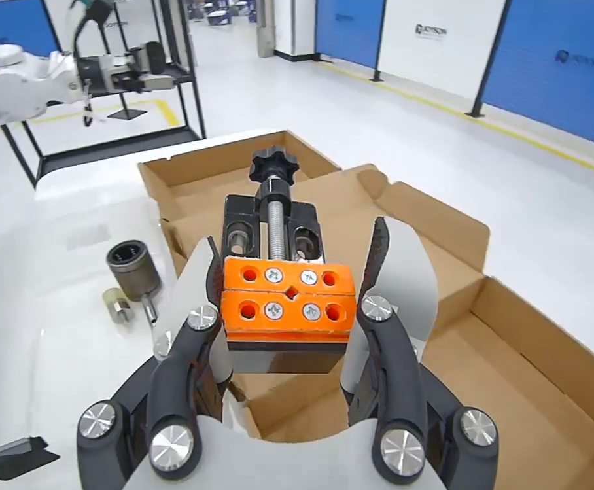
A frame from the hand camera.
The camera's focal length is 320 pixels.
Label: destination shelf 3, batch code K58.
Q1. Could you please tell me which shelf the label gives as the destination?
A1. Shelf 3

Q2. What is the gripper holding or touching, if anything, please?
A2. A small black vise with orange jaws

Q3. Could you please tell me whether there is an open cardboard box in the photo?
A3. Yes, there is an open cardboard box in view.

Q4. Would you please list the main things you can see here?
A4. Vise, cardboard box, metal cylinder, small brass-coloured part, gripper fingers, robot arm, black rack, blue and white panels

Q5. what is distance of pixel <172, 108> to the camera
A rough figure will do.
A5. The camera depth at pixel <172, 108> is 277cm.

Q6. what is distance of the small vise located at <284, 305> to the camera
A rough figure will do.
A6. Looking through the camera, the small vise located at <284, 305> is about 11cm away.

Q7. How long would a straight line from the small vise located at <284, 305> to pixel <386, 287> be? A rough figure will do.
A7. The distance separating the small vise located at <284, 305> and pixel <386, 287> is roughly 4cm.

